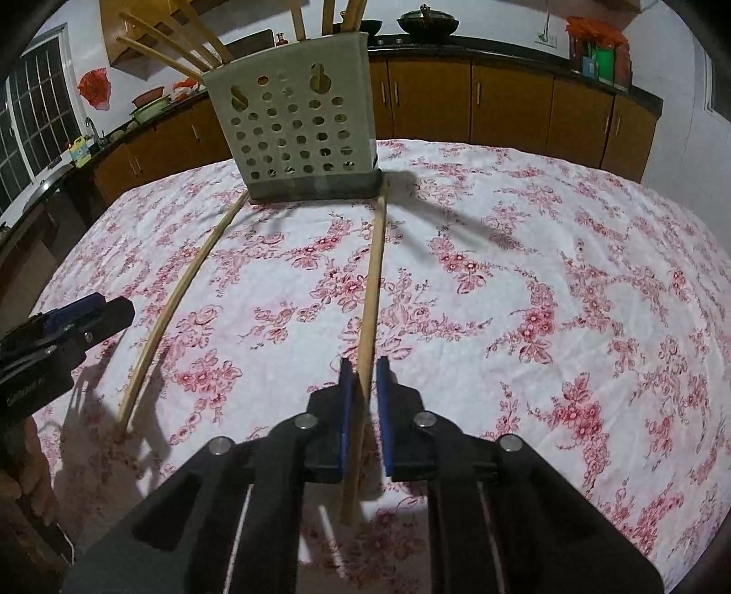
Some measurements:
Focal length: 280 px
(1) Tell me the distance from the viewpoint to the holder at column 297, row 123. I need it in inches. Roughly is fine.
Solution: The distance from the camera to the holder at column 297, row 123 is 7 inches.
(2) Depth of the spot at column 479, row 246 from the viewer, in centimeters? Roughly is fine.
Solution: From the viewpoint of this photo, the spot at column 479, row 246 is 18 centimeters away.
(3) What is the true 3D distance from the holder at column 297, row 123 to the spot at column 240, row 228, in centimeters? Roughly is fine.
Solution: Straight-line distance, the holder at column 297, row 123 to the spot at column 240, row 228: 10 centimeters.
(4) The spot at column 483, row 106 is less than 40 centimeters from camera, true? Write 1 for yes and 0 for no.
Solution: 0
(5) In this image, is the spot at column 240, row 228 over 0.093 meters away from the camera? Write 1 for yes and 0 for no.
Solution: 1
